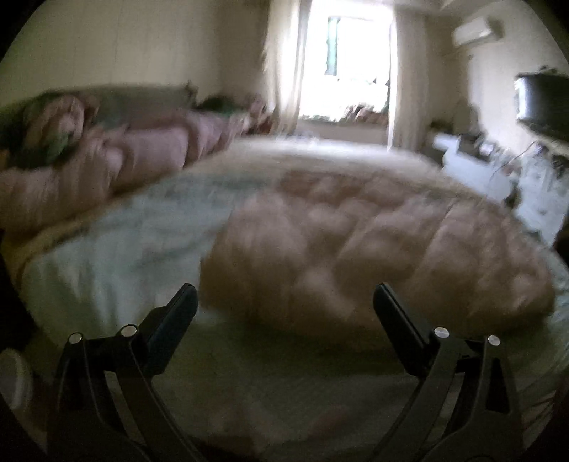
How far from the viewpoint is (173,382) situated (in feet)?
0.48

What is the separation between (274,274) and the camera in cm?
20.6

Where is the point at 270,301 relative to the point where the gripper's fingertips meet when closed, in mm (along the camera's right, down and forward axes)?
(-13, 34, 61)

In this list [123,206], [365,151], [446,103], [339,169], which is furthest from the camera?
[446,103]

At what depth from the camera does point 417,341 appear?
61 millimetres

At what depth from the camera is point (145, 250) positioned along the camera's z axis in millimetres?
336

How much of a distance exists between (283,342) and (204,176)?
68.1cm

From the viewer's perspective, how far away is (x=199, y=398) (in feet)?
0.45

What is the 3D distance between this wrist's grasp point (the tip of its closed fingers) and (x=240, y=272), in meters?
0.08

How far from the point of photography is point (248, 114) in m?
2.01

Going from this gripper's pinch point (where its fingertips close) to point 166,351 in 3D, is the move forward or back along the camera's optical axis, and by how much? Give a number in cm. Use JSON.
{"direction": "back", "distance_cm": 6.0}

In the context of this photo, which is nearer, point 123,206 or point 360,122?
point 123,206

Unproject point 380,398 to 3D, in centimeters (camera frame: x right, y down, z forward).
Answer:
(8.8, 15.8, 13.9)

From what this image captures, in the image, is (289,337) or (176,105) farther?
(176,105)

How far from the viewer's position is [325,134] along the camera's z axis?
8.798ft

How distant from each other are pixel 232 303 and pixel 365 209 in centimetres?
23.0

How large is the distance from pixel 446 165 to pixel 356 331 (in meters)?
2.52

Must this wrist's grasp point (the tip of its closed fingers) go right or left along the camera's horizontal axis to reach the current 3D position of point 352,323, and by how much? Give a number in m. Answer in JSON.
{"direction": "right", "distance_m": 0.063}

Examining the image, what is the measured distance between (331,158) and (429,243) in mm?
916

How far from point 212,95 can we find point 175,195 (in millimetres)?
2538

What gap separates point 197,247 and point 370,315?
0.29m

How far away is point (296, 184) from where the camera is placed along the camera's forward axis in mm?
387

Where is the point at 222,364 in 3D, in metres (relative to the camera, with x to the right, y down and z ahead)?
(-0.060, 0.132, 0.172)

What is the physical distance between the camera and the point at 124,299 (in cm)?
22.3

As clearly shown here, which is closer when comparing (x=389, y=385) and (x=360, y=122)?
(x=389, y=385)

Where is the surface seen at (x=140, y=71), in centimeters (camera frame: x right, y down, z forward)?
(-122.0, -131.3, 118.3)

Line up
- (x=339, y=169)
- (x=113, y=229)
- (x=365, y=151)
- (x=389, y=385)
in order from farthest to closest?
(x=365, y=151), (x=339, y=169), (x=113, y=229), (x=389, y=385)
